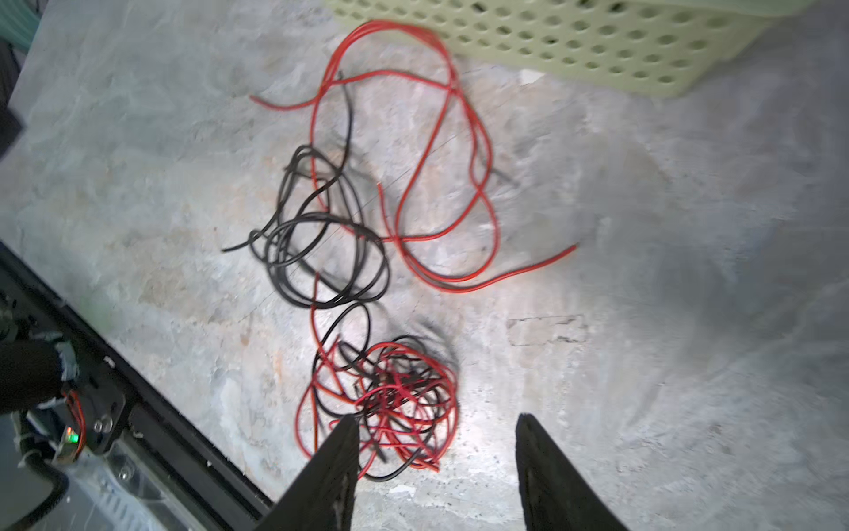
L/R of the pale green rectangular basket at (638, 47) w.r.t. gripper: right
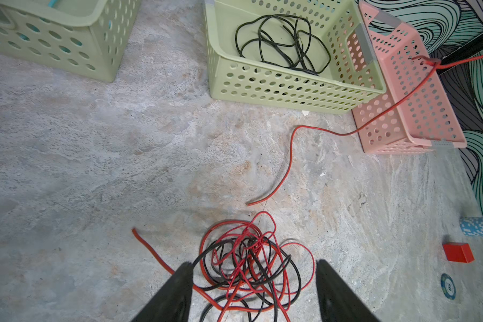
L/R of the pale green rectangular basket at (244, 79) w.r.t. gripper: left
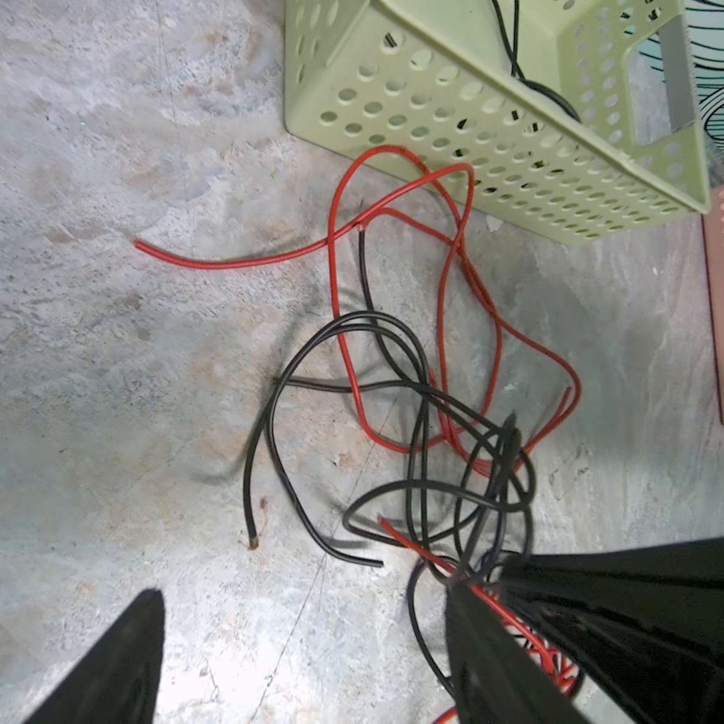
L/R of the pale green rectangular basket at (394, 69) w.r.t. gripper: right
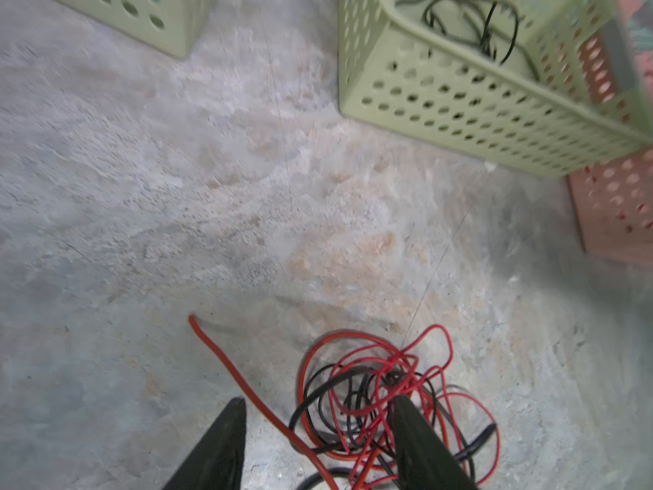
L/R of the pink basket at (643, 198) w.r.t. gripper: right
